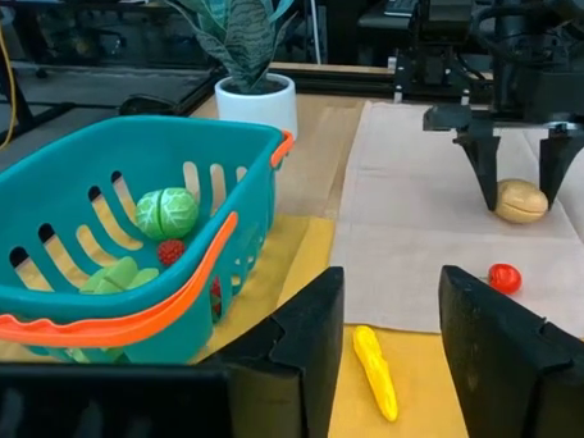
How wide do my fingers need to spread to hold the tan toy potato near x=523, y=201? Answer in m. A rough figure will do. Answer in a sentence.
The tan toy potato near x=523, y=201 has a width of 0.04 metres.
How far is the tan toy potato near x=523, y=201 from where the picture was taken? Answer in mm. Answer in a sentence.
The tan toy potato near x=523, y=201 lies at roughly 380 millimetres from the camera.
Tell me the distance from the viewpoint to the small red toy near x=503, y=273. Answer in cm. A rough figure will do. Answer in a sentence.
The estimated depth of the small red toy near x=503, y=273 from the camera is 32 centimetres.
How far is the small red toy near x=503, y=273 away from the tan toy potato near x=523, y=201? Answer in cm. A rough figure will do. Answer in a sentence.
The distance separating the small red toy near x=503, y=273 and the tan toy potato near x=523, y=201 is roughly 9 centimetres.
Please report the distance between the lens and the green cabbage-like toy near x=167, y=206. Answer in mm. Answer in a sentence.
Measured from the camera, the green cabbage-like toy near x=167, y=206 is 351 millimetres away.
